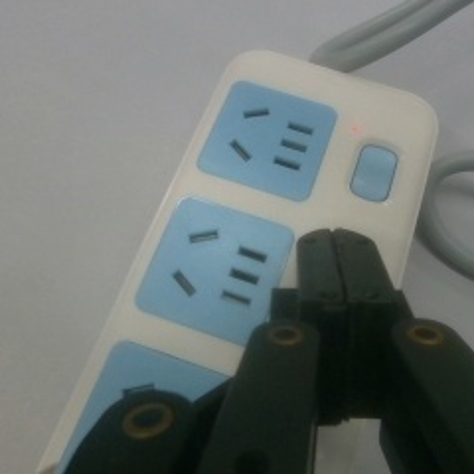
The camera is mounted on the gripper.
Which one, the blue switch or the power strip, is not the rightmost of the two?
=> The power strip.
If this photo were mirrored by mistake, on which side of the power strip would the blue switch appear, right or left?
=> Left.
